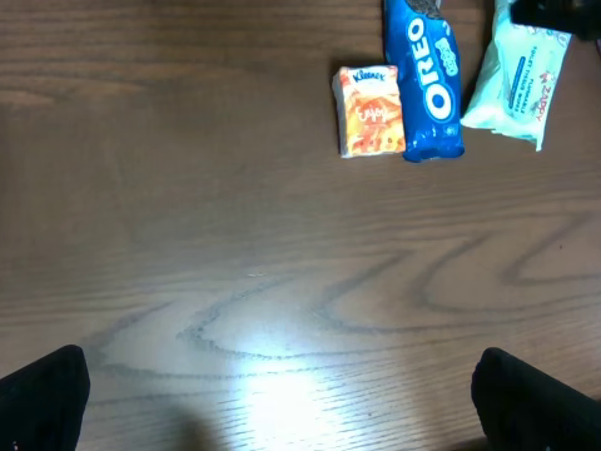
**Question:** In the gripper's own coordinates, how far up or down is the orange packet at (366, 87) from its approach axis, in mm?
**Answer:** Up by 28 millimetres.

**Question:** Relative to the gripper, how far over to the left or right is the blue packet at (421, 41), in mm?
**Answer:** Right by 120 millimetres.

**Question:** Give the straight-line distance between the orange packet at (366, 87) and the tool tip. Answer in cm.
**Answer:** Approx. 29.6 centimetres.

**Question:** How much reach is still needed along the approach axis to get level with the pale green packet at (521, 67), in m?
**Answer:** Approx. 0.323 metres.

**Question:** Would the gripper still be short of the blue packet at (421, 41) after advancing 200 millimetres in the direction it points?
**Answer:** Yes.

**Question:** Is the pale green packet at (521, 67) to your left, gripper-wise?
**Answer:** No.

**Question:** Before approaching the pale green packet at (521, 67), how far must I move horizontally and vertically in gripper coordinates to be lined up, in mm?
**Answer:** Right by 221 millimetres, up by 41 millimetres.

